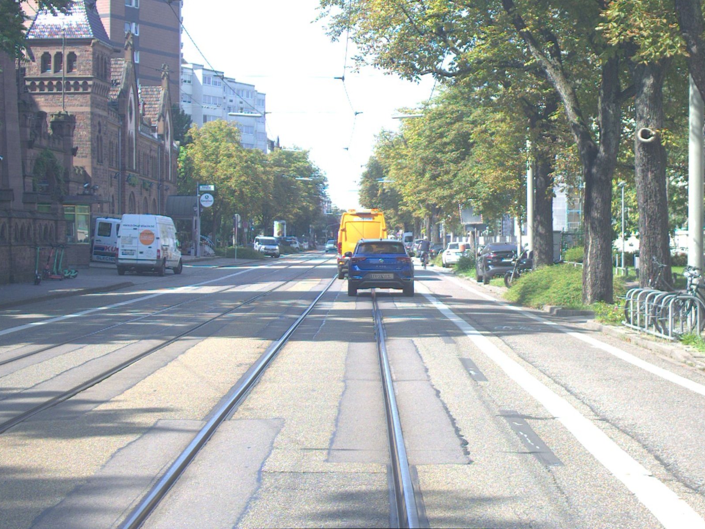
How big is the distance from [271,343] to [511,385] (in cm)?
660

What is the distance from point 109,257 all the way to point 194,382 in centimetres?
5584

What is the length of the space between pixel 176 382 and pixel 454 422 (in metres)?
4.16

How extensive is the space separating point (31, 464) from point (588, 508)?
3714 mm

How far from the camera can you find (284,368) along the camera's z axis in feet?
57.0

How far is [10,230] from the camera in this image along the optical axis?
44758 mm

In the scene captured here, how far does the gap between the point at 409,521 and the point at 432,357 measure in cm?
1105

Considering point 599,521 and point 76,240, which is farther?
point 76,240

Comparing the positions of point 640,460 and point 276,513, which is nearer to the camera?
point 276,513

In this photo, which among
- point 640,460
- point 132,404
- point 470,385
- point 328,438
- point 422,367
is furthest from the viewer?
point 422,367

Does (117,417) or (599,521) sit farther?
(117,417)

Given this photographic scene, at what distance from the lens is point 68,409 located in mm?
13070

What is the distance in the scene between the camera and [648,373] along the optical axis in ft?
57.1

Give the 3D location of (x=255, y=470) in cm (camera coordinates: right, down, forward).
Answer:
(-63, 132, 975)

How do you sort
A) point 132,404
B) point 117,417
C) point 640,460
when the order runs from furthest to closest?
point 132,404 > point 117,417 > point 640,460

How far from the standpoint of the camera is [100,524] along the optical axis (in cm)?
800

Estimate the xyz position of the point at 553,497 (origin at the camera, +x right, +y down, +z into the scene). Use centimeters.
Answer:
(119, 136, 891)

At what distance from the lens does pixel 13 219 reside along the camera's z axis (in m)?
45.0

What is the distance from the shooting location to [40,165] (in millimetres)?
72196

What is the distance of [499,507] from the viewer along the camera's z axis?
27.8 feet

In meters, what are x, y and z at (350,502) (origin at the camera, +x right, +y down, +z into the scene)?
(-0.01, 1.35, 8.61)

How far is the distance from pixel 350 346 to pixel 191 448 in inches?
389

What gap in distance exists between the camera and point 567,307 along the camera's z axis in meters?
33.6
